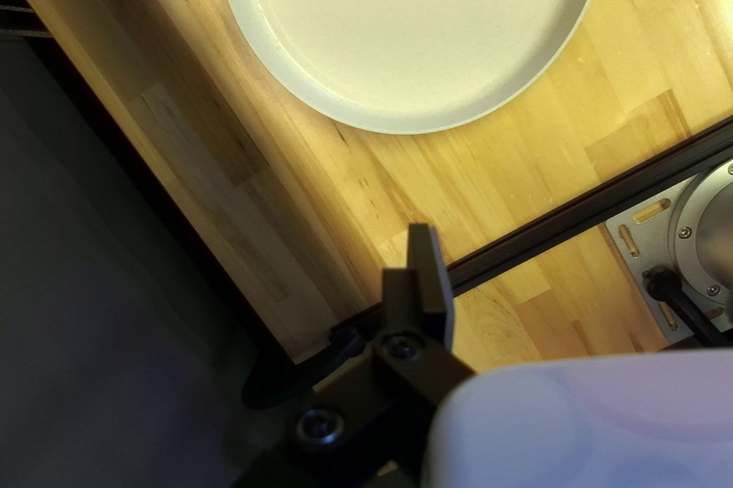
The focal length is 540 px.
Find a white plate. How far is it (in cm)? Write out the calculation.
Pixel: (404, 44)
Edges: (251, 47), (562, 47)
Apparent span = 562 - 251 = 311 px
Actual span ≈ 21.3 cm
Depth = focal length · actual span / apparent span = 540 · 21.3 / 311 = 37.0 cm
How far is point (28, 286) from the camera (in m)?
0.392
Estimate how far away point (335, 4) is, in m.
0.377
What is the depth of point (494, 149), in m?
0.407
